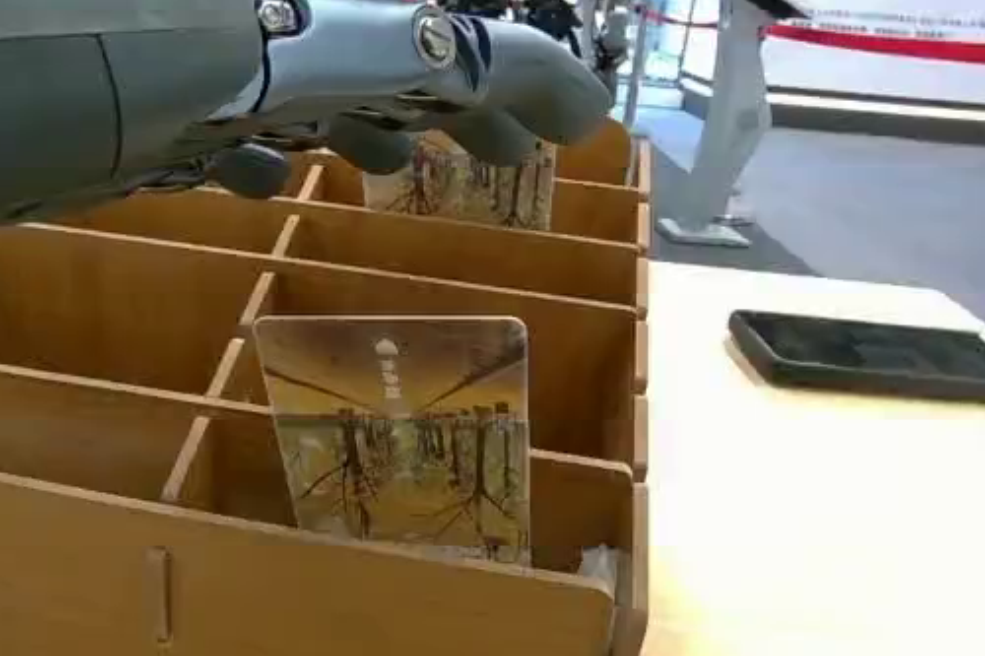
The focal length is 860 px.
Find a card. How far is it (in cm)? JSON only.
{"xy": [398, 391], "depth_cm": 16.6}
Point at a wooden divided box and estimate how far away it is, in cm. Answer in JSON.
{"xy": [85, 588], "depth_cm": 18.5}
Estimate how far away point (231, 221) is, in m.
0.243
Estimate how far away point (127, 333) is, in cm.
24.0
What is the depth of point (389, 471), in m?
0.178
